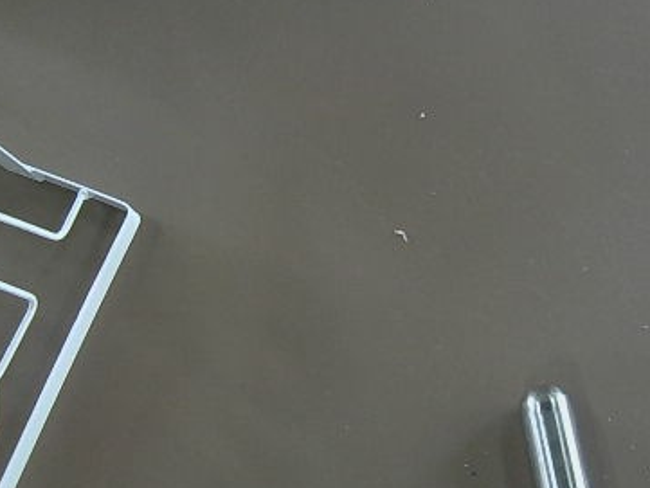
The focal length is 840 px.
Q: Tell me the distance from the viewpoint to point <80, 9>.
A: 0.455 m.
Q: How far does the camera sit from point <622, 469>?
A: 0.367 m.
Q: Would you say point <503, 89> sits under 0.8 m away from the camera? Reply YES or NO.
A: YES.
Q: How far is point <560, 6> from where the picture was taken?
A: 0.429 m.
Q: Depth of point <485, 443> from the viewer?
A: 0.375 m.
